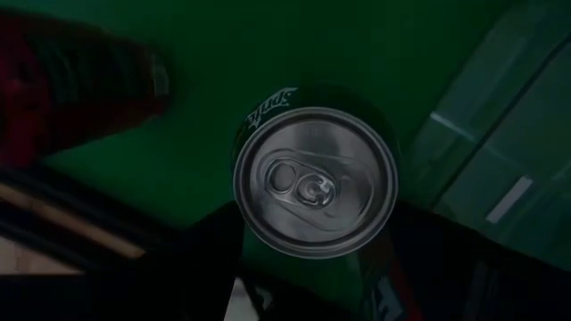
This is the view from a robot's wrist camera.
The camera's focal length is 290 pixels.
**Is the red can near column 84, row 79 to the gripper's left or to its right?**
left

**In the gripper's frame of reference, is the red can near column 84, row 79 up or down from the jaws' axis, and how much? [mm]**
47mm up

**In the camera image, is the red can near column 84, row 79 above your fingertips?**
yes

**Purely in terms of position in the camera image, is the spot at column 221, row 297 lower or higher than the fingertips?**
lower

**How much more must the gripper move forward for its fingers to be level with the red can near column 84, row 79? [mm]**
roughly 40mm

